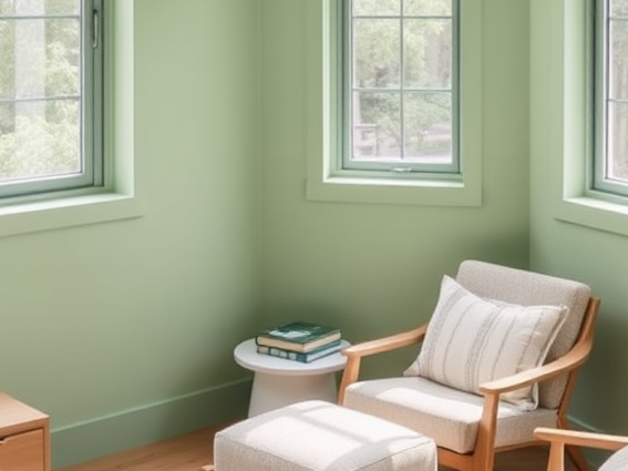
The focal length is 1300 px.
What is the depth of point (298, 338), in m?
5.06
